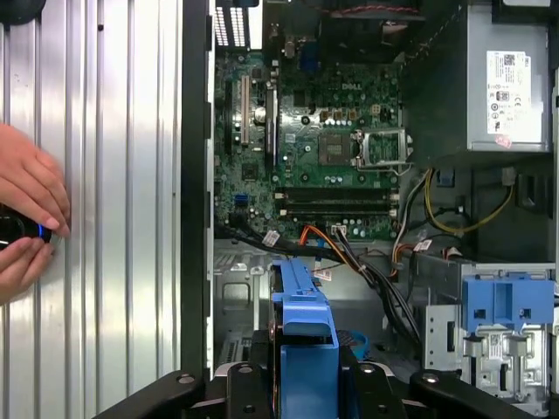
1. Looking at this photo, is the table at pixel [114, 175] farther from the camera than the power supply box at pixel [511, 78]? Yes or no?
Yes
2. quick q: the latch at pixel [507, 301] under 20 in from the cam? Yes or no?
Yes
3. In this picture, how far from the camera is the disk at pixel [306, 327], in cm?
12.5 cm
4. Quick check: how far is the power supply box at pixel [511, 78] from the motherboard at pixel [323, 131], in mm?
208 mm
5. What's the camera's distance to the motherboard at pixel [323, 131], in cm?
45.4 cm
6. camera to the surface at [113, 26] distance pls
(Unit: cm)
46.0 cm
